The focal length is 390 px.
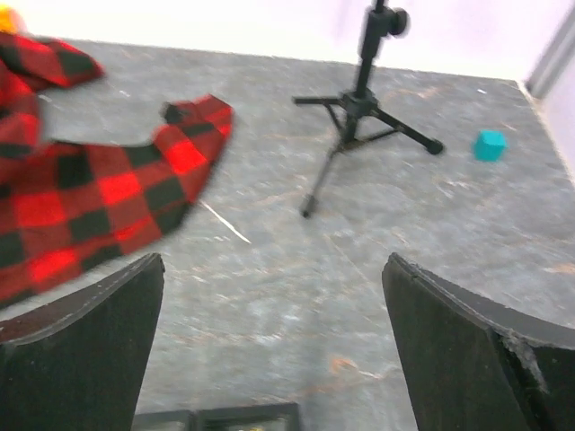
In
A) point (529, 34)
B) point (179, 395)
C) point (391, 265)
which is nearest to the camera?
point (391, 265)

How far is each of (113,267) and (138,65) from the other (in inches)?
12.98

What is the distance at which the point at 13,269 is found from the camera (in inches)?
12.76

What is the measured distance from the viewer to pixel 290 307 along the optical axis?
32.4cm

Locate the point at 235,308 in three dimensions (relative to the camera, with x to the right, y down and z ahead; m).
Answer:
(-0.043, 0.077, 0.320)

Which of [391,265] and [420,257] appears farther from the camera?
[420,257]

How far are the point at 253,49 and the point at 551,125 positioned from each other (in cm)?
43.5

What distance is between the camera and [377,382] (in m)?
0.29

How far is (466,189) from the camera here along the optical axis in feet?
1.38

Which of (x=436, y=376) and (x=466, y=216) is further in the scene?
(x=466, y=216)

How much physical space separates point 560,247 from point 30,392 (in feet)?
1.44

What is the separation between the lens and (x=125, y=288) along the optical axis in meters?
0.11

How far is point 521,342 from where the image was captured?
0.07m

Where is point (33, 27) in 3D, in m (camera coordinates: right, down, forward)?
(-0.398, -0.295, 0.592)

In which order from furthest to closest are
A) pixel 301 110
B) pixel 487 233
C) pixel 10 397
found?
1. pixel 301 110
2. pixel 487 233
3. pixel 10 397

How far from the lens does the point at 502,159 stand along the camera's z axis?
1.492 ft

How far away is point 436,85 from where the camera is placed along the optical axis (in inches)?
21.33

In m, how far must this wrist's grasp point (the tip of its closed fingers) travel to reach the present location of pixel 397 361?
0.20

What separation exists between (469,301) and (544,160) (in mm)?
449

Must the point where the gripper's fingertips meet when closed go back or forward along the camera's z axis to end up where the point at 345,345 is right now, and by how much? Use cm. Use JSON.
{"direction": "forward", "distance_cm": 15.7}

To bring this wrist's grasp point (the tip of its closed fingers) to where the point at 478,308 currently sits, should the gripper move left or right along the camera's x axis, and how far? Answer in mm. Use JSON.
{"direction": "right", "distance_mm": 50}

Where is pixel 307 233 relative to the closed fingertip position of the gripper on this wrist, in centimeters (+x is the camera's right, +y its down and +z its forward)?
(2.5, 0.0, 22.2)

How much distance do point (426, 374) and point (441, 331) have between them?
0.02 meters

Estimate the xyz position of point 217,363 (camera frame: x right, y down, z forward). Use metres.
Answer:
(-0.053, 0.112, 0.292)

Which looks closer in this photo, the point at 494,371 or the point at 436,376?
the point at 494,371

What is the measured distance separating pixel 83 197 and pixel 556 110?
599 mm

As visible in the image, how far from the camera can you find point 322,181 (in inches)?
15.17
